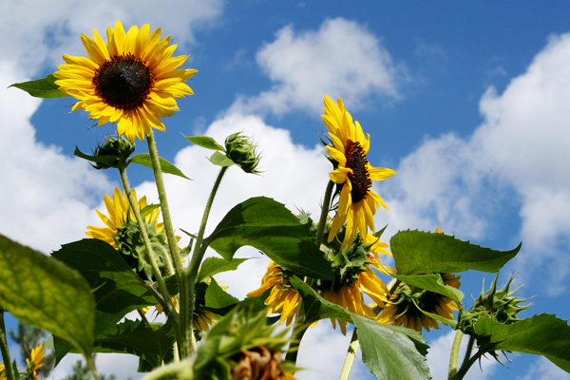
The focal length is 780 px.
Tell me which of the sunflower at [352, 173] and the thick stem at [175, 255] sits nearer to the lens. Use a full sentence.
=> Of the thick stem at [175, 255] and the sunflower at [352, 173], the one nearer the lens is the thick stem.
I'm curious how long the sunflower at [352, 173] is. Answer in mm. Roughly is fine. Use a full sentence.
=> The overall length of the sunflower at [352, 173] works out to 162 millimetres.
